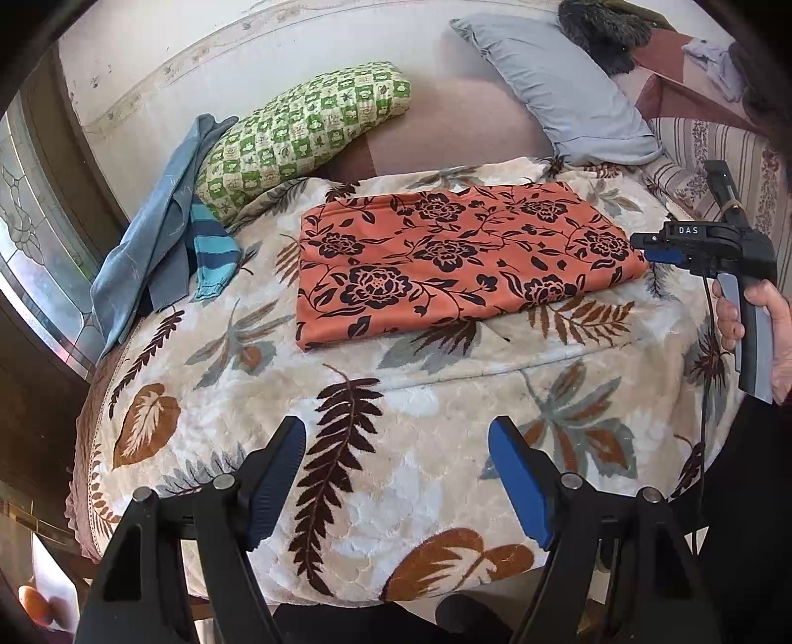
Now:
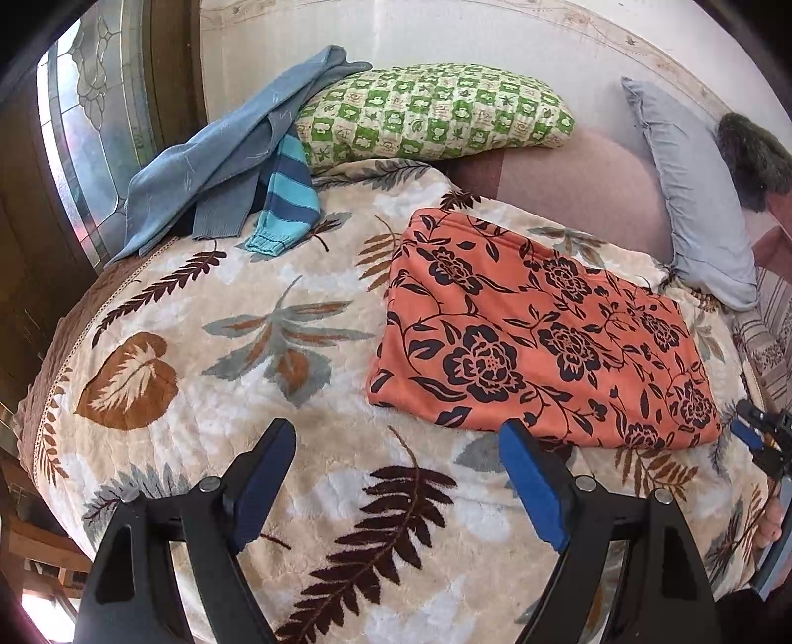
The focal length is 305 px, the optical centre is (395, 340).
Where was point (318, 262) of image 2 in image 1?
[248, 285]
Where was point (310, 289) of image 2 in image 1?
[248, 305]
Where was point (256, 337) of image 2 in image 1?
[221, 351]
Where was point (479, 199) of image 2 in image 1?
[358, 184]
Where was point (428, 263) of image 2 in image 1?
[318, 247]
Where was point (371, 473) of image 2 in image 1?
[317, 397]
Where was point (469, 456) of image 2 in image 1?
[387, 361]
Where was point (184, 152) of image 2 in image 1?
[123, 250]
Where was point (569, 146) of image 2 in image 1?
[418, 104]
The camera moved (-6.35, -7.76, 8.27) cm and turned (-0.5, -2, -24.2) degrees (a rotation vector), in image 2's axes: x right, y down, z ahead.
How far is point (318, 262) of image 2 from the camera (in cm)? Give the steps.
Same point in image 1: (248, 285)
Lens distortion: too large to triangulate
Depth ≈ 35.0 cm
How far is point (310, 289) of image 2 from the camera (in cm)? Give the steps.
Same point in image 1: (248, 305)
Lens distortion: too large to triangulate
Depth ≈ 32.3 cm
